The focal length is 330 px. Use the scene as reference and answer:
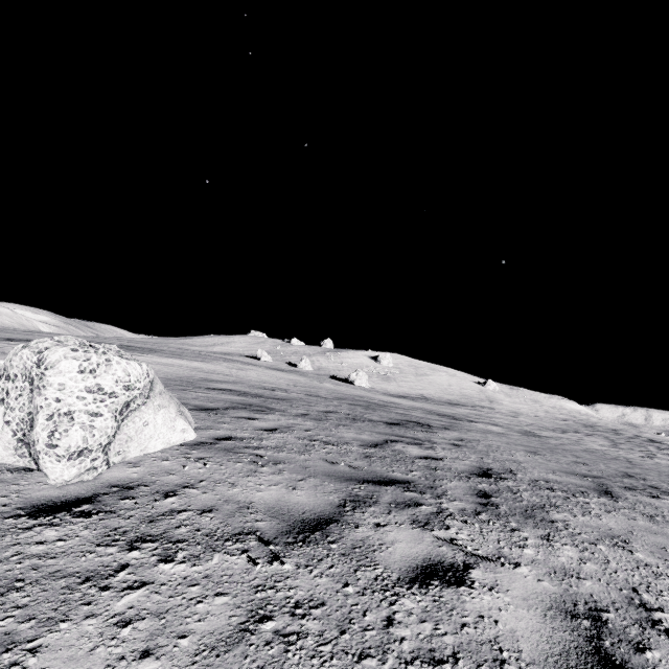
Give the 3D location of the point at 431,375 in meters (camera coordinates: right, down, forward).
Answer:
(20.69, 8.83, 71.56)

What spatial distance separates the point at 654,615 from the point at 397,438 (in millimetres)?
5698

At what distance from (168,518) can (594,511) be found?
17.5 ft

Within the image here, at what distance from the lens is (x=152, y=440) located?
3756 millimetres

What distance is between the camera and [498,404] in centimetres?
5759

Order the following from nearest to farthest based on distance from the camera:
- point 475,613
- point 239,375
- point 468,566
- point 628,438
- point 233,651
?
point 233,651 → point 475,613 → point 468,566 → point 239,375 → point 628,438

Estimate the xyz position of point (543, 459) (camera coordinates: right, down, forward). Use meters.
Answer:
(5.46, 3.27, 8.77)

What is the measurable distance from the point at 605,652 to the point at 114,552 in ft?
10.9

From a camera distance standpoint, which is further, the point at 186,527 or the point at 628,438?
the point at 628,438

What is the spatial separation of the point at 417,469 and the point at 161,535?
13.0 ft

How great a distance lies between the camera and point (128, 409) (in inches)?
134

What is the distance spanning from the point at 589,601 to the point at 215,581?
275cm

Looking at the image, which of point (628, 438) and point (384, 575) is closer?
point (384, 575)

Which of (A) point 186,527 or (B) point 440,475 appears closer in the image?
(A) point 186,527

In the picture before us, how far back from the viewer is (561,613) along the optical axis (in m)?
2.36

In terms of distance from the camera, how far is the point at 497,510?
402 centimetres

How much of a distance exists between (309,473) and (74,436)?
2682 mm

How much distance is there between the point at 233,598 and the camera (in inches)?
84.7

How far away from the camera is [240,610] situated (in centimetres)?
206

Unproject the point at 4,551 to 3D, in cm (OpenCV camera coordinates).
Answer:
(-230, 151, 234)

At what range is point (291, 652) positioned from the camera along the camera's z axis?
1.82m

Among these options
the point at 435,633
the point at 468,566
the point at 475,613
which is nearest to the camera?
the point at 435,633

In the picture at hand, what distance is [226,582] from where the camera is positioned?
7.48 ft
